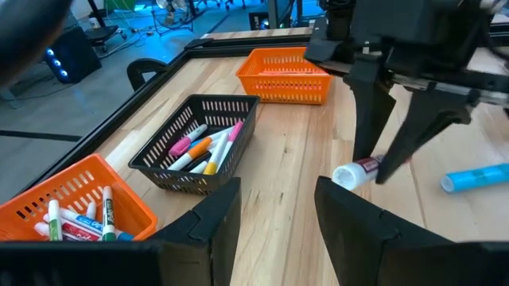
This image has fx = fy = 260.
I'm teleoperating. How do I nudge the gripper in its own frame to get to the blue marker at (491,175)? You'd move 220 mm to the right, 57 mm down and 129 mm forward.
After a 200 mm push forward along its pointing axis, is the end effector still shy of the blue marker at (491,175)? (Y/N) N
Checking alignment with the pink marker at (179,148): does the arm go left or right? From what I can see, left.
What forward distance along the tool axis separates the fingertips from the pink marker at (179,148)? I'd say 218 mm.
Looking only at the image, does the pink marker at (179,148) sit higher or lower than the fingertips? In the image, the pink marker at (179,148) appears higher than the fingertips.
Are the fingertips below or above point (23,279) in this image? In the image, the fingertips are above point (23,279).
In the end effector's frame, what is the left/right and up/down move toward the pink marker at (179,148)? Aligning the claw with the pink marker at (179,148) in the end effector's frame takes 111 mm to the left and 62 mm down.
